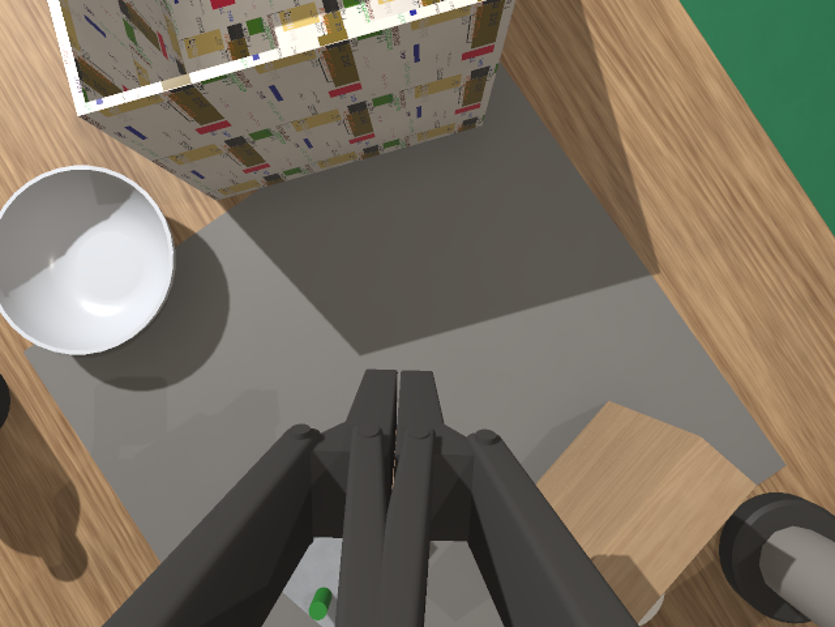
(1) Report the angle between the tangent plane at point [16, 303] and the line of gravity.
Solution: Approx. 23°.
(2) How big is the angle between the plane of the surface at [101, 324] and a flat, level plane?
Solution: Approx. 39°.
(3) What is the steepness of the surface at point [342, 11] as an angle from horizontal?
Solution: Approx. 0°.
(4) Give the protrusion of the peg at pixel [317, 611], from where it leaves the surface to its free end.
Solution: Approx. 2.2 cm.
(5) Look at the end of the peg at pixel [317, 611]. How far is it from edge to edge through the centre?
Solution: Approx. 1.3 cm.
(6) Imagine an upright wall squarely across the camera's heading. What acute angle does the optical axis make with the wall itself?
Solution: Approx. 2°.
